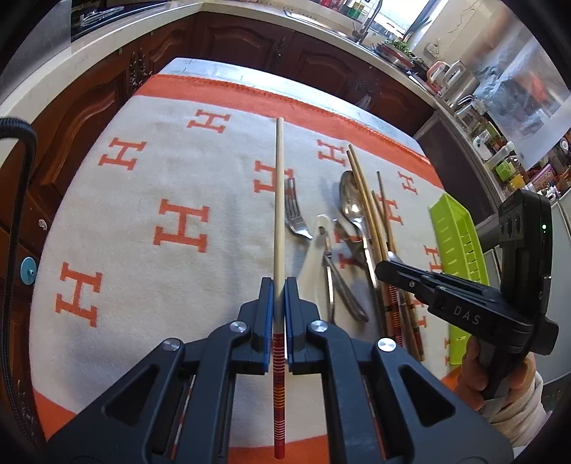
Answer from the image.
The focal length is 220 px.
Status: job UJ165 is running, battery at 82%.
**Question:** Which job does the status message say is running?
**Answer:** The running job is UJ165.

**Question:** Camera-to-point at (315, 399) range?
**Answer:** 5.5 inches

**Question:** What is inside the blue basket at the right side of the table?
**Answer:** The basket there is green, not blue.

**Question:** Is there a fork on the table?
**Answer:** Yes, a metal fork.

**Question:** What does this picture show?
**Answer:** A gripper holds a long thin stick over a kitchen table where cutlery and more sticks lie on a patterned cloth, while a hand holds another black gripper on the right.

